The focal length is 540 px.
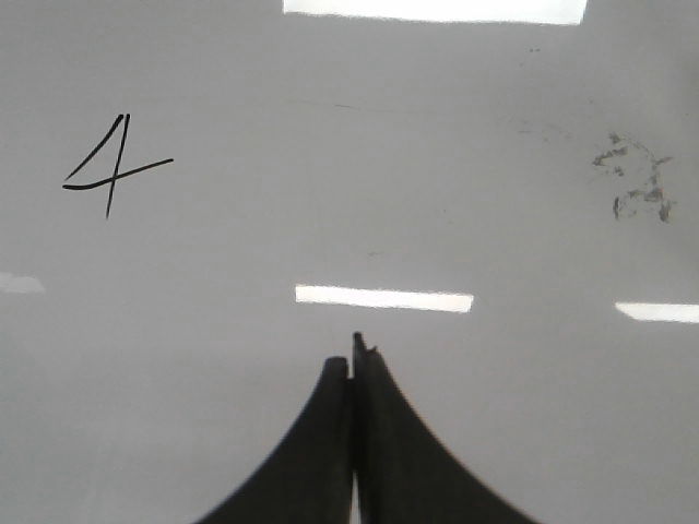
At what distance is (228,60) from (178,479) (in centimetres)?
26.5

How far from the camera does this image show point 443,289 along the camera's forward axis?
0.339m

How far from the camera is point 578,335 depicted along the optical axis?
33.6 cm

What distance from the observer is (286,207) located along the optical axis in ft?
1.133

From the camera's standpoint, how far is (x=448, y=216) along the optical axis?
345mm

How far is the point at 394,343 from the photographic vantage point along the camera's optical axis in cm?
33.5

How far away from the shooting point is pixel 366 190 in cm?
34.7

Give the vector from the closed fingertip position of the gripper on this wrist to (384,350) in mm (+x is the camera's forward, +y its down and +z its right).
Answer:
(218, 31, 21)

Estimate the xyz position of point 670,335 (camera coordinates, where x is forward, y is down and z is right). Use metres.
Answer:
(0.335, 0.053, 0.200)

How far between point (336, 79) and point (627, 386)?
0.875 feet

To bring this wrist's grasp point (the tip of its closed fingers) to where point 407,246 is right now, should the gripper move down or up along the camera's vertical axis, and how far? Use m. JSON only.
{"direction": "up", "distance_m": 0.034}

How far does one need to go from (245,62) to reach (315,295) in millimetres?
161

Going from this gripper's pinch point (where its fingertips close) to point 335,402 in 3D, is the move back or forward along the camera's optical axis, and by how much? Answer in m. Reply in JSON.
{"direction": "back", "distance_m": 0.026}

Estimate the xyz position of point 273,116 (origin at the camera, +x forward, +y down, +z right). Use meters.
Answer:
(0.353, -0.087, -0.048)

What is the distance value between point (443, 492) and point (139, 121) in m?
0.341

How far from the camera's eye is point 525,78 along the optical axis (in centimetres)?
35.6

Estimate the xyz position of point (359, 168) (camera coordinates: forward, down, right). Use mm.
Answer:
(349, -52, 9)

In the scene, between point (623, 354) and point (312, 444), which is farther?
point (623, 354)

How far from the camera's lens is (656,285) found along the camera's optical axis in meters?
0.339

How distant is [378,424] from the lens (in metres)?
0.084

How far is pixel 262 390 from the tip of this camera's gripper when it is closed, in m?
0.228

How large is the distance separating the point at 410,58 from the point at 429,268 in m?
0.140

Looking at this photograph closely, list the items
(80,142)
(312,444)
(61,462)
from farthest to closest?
(80,142) → (61,462) → (312,444)

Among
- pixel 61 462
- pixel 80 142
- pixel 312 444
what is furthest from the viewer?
pixel 80 142

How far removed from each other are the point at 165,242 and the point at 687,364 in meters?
0.333

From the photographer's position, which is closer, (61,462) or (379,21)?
(61,462)

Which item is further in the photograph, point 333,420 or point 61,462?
point 61,462
